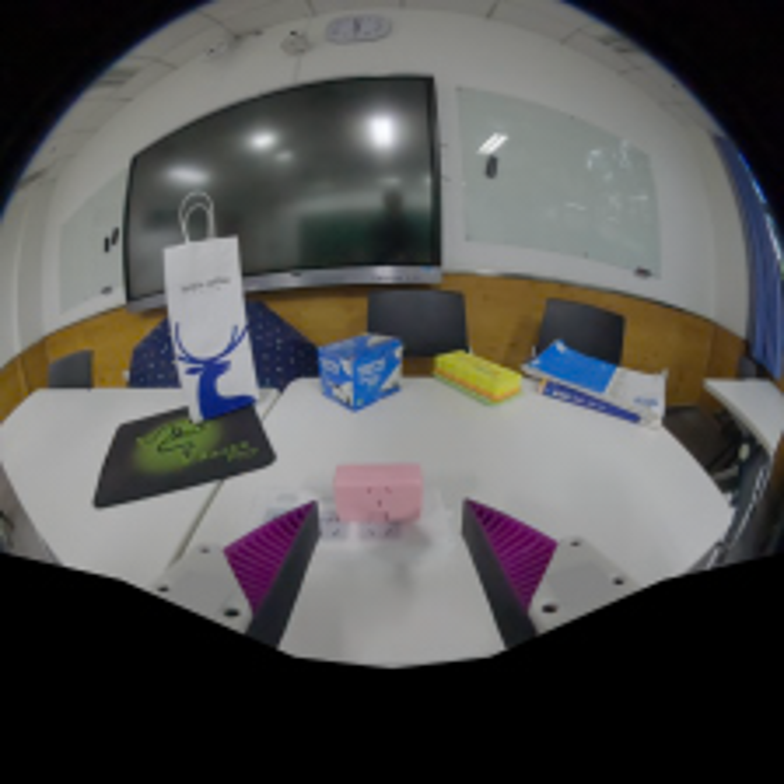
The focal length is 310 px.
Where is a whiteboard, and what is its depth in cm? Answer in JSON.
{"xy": [561, 183], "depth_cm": 117.2}
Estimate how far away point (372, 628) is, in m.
0.176
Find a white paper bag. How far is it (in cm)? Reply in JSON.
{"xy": [208, 323], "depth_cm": 40.0}
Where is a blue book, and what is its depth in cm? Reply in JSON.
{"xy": [561, 362], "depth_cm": 59.1}
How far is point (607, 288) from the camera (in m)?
1.413
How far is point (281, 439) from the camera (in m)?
0.411
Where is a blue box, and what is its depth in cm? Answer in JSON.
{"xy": [362, 372], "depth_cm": 46.5}
